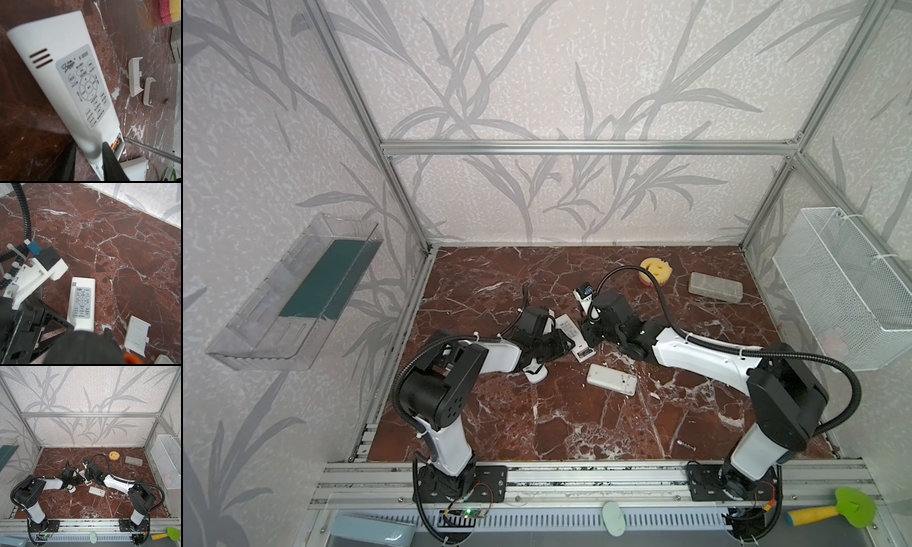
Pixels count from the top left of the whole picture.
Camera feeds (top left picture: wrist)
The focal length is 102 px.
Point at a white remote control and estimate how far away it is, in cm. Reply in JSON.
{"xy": [69, 87], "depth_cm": 7.0}
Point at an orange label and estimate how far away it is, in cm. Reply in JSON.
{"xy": [114, 144], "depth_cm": 11.9}
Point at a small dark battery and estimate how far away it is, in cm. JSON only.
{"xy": [167, 101], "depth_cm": 35.0}
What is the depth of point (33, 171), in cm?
7.4
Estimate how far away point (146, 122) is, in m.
0.24
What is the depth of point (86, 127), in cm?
8.3
